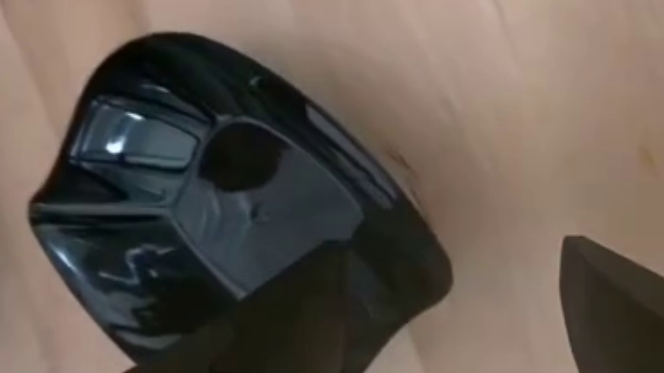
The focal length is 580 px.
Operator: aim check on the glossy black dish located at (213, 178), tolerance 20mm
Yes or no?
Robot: No
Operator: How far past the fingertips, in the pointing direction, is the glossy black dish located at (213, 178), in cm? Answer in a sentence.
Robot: The along-axis distance from the fingertips to the glossy black dish located at (213, 178) works out to 0.9cm.
